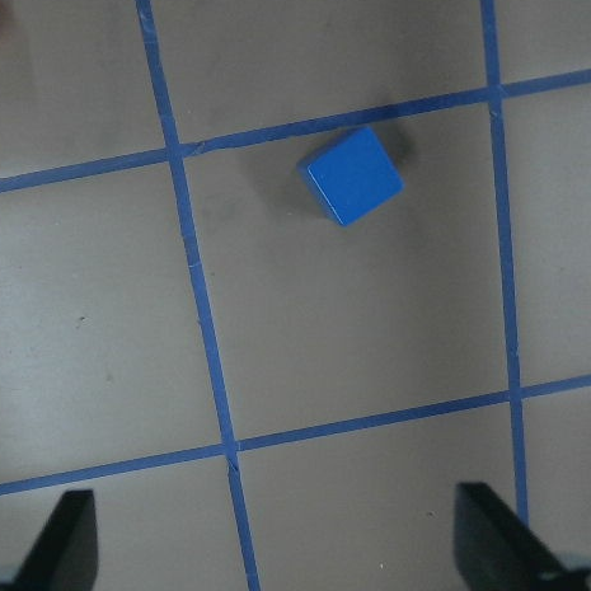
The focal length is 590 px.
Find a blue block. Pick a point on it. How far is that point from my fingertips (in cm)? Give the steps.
Where the fingertips would meet: at (271, 498), depth ≈ 16.0 cm
Blue block: at (350, 174), depth ≈ 39.0 cm
Ahead = object depth - fingertip depth = 39.0 - 16.0 = 23.0 cm
Right of the fingertips ≈ 6.9 cm
Down from the fingertips ≈ -13.1 cm
Distance = √(ahead² + right² + down²) = √(23.0² + 6.9² + (-13.1)²) = 27.4 cm
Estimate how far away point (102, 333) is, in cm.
46.0
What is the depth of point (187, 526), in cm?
50.0
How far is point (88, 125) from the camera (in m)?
0.42
